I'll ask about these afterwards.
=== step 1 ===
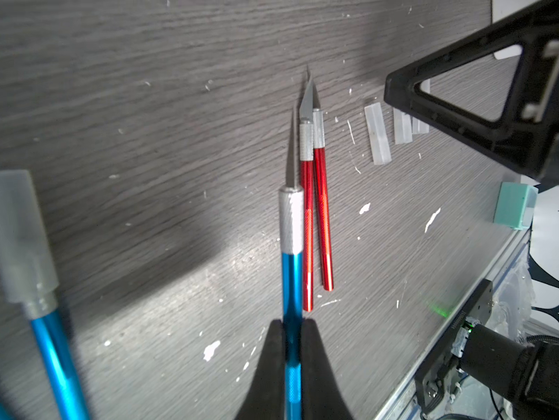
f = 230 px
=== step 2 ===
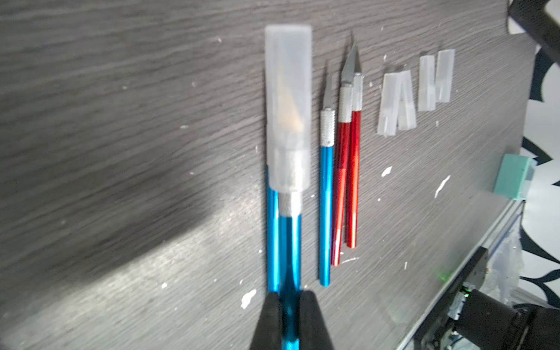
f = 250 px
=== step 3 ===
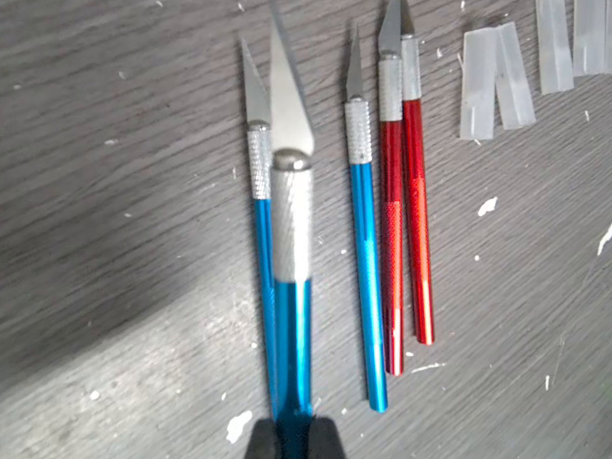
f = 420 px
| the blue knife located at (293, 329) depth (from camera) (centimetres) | 8.1 |
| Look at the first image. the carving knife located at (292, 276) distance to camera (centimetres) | 8.0 |
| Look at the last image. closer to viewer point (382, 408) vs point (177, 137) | point (177, 137) |
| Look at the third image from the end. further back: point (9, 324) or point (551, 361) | point (551, 361) |
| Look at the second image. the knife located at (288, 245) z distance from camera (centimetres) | 8.9 |
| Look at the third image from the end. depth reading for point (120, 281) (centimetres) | 10.4 |
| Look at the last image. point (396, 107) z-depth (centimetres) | 14.8 |
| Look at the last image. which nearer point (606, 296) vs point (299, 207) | point (299, 207) |
